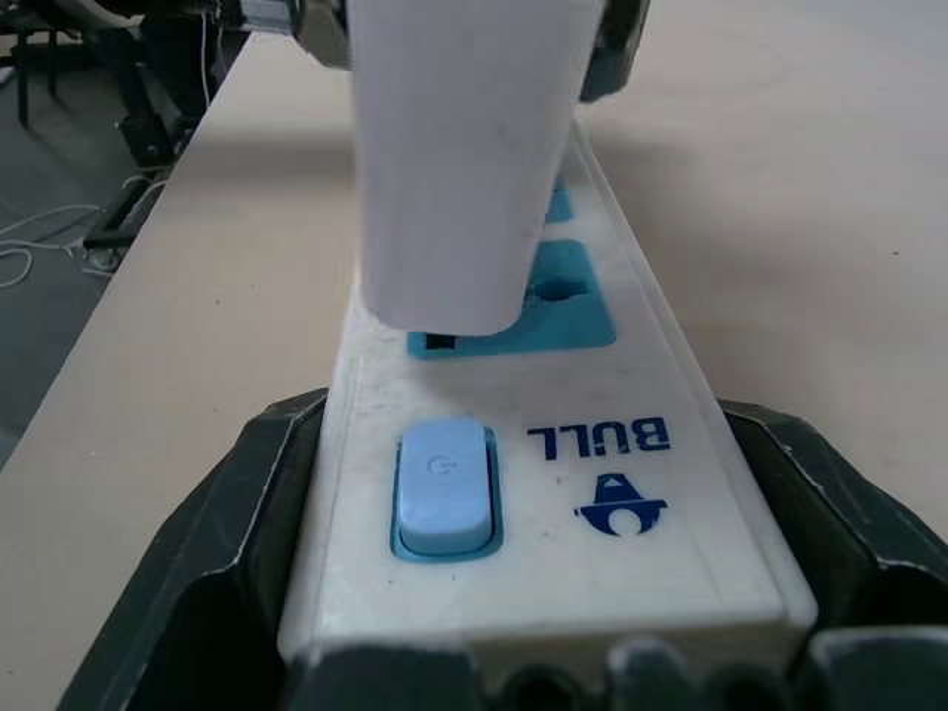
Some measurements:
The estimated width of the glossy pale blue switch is 11 millimeters.
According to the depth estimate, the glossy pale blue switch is 68 millimeters from the camera.
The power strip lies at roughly 68 millimeters from the camera.
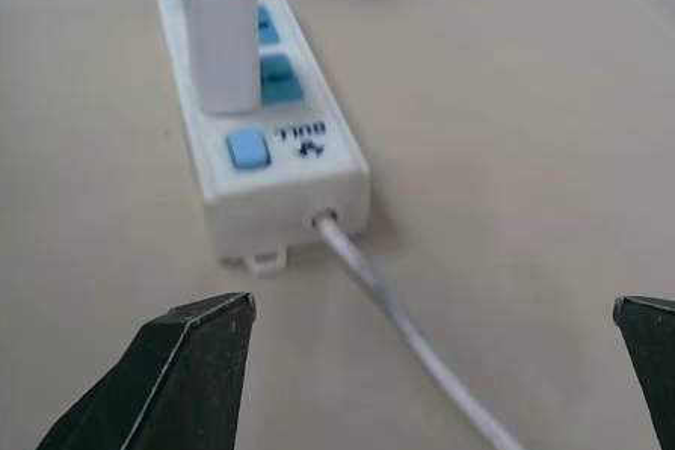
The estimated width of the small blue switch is 14 millimeters.
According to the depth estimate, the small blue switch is 212 millimeters from the camera.
